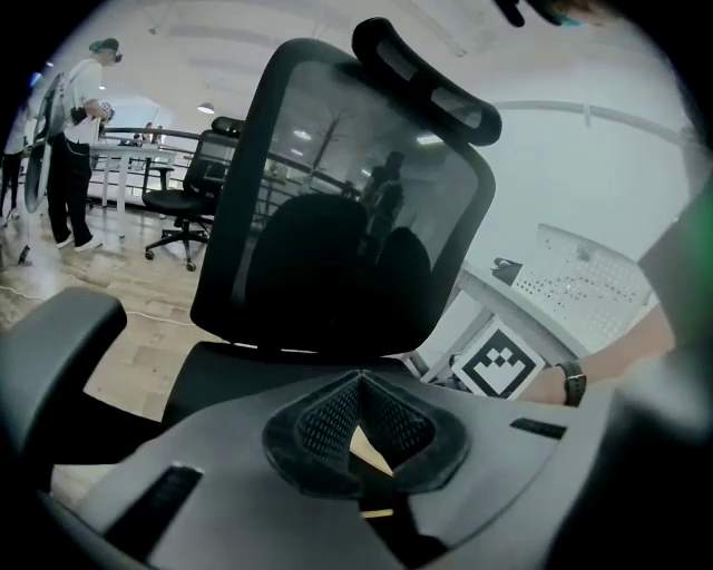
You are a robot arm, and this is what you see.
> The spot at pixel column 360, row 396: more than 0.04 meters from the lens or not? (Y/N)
Y.
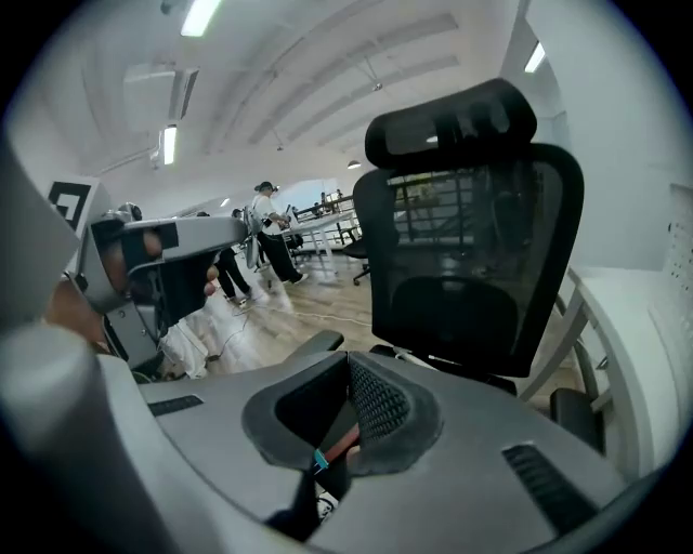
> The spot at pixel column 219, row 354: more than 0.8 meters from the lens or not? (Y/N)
Y.
